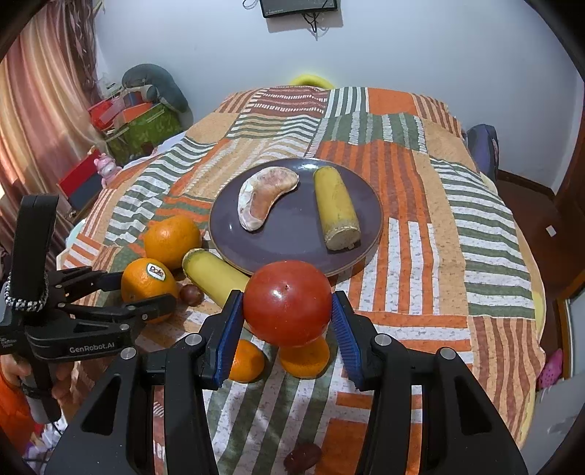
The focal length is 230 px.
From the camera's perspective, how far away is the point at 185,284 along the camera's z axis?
0.22 m

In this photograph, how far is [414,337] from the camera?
157 mm

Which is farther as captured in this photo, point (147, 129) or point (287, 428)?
point (147, 129)

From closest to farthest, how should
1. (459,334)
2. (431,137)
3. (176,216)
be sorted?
(459,334)
(176,216)
(431,137)

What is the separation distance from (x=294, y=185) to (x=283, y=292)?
206 millimetres

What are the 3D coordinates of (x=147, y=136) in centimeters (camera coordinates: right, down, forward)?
(-92.2, -70.7, 118.3)

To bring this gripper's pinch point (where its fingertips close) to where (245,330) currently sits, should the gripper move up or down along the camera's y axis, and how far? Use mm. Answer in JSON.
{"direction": "down", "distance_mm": 39}

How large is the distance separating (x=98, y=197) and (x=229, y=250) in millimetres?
384

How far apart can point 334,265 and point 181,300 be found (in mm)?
154

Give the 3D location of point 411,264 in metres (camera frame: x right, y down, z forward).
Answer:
(0.124, 0.022, 0.198)

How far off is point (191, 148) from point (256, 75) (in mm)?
1059

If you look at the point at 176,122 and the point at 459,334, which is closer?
the point at 459,334

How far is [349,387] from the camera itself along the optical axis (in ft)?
0.47

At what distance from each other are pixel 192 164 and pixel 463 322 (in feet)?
1.53

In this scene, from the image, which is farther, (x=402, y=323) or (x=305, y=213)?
(x=305, y=213)

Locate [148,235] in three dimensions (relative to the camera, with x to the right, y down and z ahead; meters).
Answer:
(-0.147, -0.007, 0.211)

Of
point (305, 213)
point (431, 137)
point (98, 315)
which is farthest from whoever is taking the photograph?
point (431, 137)

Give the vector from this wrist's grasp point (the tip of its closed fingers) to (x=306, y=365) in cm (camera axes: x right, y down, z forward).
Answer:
(1.3, 4.9, 1.1)

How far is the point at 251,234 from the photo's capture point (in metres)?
0.25

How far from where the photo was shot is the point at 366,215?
0.23 metres

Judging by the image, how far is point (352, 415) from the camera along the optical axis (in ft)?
0.41

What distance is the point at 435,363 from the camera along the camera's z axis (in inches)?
2.39

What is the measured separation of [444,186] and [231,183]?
0.980ft

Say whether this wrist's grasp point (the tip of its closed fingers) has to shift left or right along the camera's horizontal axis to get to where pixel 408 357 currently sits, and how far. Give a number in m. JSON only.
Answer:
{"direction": "right", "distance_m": 0.042}

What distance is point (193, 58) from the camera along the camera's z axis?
1030 millimetres

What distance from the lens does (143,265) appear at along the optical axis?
177mm

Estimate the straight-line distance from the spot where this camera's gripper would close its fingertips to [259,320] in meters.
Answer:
0.03
